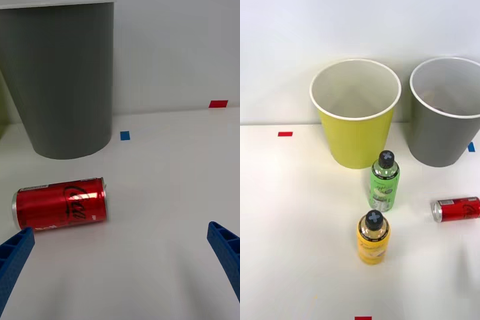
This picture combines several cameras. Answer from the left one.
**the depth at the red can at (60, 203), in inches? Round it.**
about 10 in

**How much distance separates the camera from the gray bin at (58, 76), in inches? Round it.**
about 13 in

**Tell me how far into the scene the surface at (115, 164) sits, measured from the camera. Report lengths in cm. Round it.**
about 40 cm

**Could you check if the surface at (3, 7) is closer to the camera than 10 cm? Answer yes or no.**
no

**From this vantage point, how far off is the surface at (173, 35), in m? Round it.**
about 0.47 m

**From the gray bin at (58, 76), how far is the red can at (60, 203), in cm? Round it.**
about 18 cm

